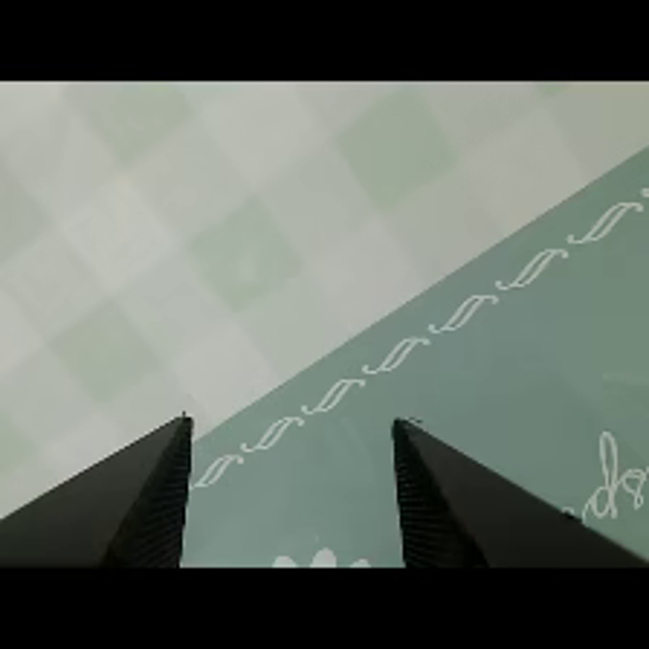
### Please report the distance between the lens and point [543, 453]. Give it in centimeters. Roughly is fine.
33 cm

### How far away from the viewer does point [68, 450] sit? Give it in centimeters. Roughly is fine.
34 cm

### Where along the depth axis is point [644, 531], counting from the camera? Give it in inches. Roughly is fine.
13 in

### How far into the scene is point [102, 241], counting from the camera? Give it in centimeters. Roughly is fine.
31 cm

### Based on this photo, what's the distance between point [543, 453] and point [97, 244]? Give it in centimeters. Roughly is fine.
23 cm

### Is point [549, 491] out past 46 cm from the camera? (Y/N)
N

